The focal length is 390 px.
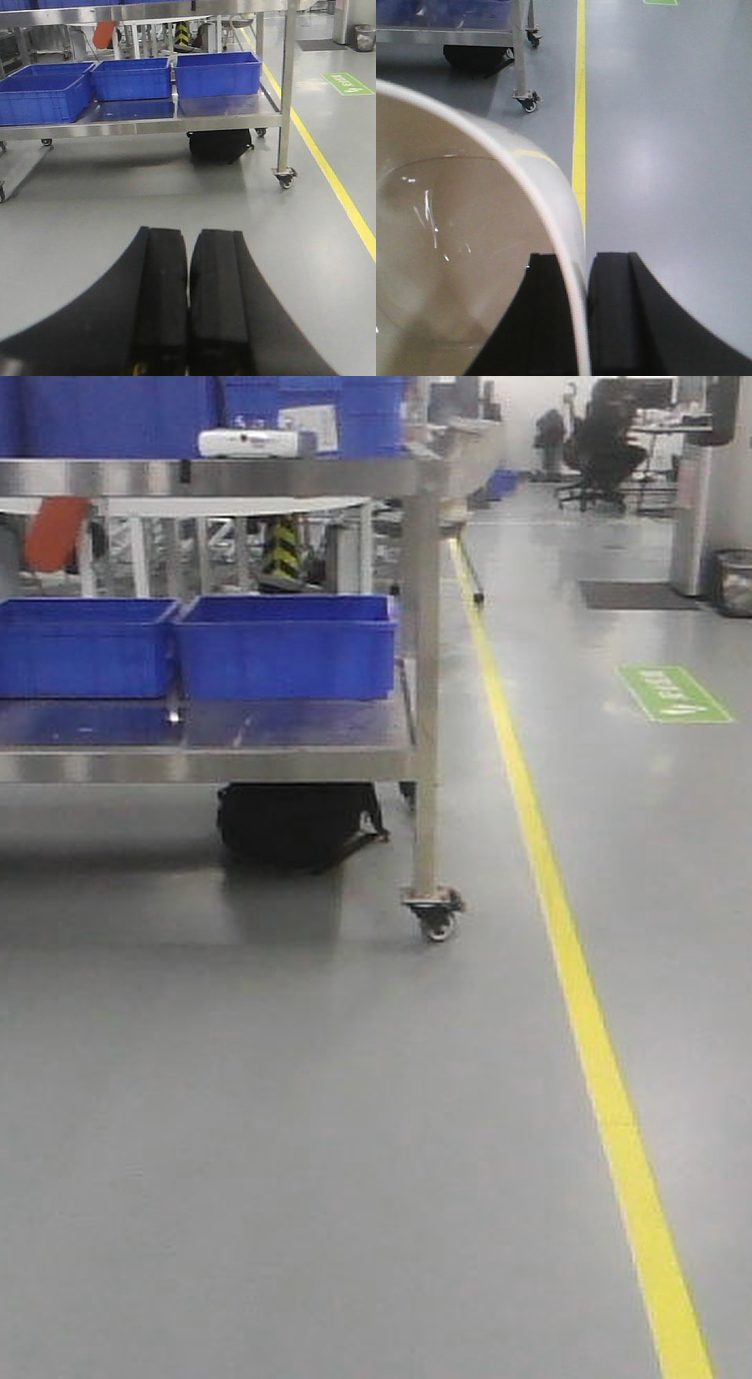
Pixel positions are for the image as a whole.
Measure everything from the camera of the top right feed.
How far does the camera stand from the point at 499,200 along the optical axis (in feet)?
0.585

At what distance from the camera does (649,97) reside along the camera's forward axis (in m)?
1.961

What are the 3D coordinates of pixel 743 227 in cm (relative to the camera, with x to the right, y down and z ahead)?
(64.3, 14.2, 137.0)

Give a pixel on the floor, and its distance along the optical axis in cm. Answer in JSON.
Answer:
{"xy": [685, 196], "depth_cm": 148.0}

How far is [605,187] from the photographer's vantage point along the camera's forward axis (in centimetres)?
151.5

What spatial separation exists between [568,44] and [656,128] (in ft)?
3.059

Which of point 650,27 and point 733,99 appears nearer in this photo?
point 733,99

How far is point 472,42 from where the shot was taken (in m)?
1.565

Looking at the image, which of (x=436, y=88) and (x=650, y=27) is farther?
(x=650, y=27)

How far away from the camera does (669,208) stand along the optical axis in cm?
143.7

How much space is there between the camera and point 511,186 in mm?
177

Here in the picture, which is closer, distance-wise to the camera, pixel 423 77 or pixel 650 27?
pixel 423 77

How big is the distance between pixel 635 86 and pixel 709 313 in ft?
4.198

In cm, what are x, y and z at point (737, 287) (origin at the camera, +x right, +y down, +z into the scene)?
(54.2, 31.0, 120.5)

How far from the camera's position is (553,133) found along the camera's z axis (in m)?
1.752

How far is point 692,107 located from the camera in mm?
1902

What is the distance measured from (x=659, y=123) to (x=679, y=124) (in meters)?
0.097

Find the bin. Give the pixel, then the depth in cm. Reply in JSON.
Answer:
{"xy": [435, 219], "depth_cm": 18.3}

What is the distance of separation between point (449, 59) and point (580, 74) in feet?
2.260
